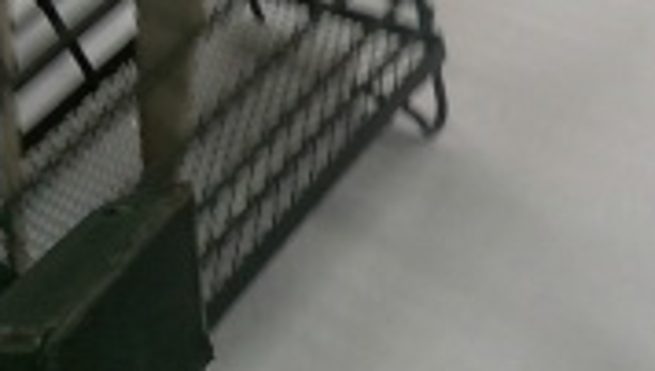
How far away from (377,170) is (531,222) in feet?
0.145

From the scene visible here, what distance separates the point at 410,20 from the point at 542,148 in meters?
0.067

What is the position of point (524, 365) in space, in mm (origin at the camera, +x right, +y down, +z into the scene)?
(41, 38, 164)

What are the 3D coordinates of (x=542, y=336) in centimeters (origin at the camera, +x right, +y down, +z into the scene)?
(4.6, 3.2, 16.7)

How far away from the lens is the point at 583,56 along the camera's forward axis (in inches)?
8.33

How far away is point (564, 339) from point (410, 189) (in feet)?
0.186

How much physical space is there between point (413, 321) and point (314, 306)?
0.080 ft

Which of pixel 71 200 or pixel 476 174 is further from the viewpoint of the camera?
pixel 71 200

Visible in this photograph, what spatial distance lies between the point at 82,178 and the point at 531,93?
0.443 feet

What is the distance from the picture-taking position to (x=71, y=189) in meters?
0.249

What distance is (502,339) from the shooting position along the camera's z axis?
0.553ft

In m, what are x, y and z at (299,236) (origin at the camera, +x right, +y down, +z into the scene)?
(-0.006, 0.013, 0.202)

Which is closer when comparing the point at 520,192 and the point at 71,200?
the point at 520,192

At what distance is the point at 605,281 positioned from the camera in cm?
17.0

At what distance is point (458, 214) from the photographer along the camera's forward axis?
0.192 meters

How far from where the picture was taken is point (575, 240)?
178mm

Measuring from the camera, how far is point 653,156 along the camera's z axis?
7.31 inches

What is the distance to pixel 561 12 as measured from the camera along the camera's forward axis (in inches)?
8.84

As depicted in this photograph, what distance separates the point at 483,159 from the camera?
20.0 cm
